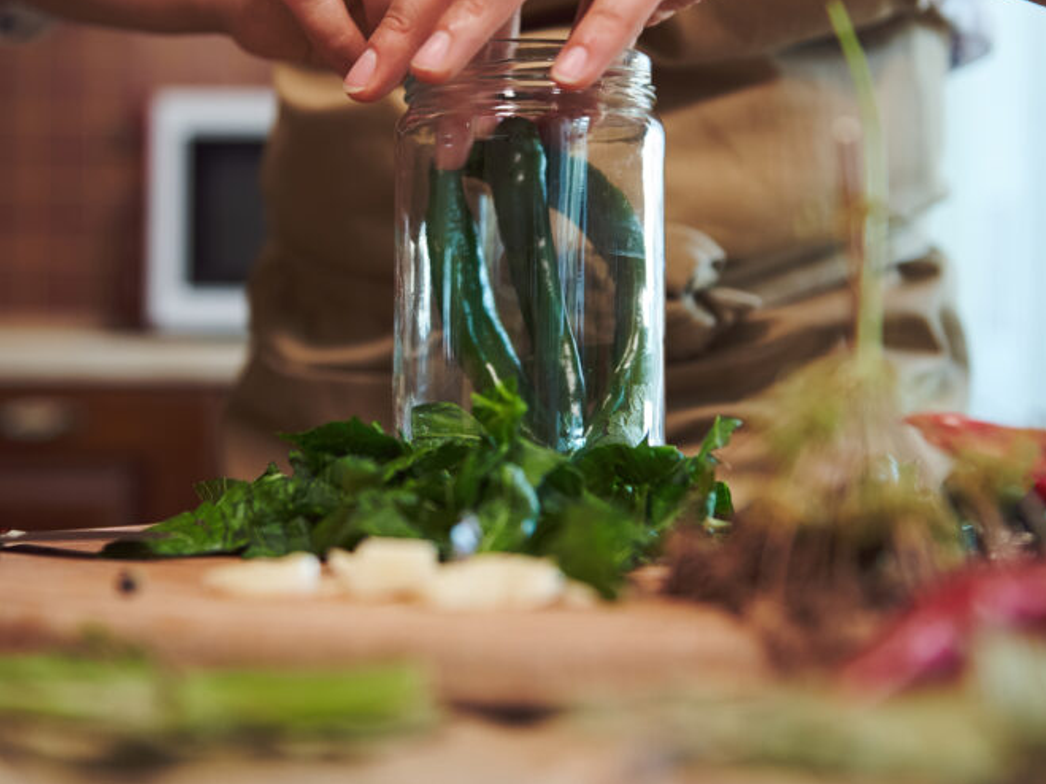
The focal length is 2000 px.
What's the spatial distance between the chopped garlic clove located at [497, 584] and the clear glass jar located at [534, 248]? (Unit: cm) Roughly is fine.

The real-world distance between the chopped garlic clove located at [497, 584] and the clear glass jar located at [534, 248] is approximately 19 centimetres.

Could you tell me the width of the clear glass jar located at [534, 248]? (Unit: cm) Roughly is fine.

The clear glass jar located at [534, 248] is roughly 9 centimetres across.

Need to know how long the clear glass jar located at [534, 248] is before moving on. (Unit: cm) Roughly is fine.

The true length of the clear glass jar located at [534, 248], not its pixel size, is 14 centimetres.

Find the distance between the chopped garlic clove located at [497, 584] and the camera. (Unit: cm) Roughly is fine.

The depth of the chopped garlic clove located at [497, 584] is 53 centimetres.

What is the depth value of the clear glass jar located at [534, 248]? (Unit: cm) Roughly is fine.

From the lens, the clear glass jar located at [534, 248] is about 69 centimetres away.

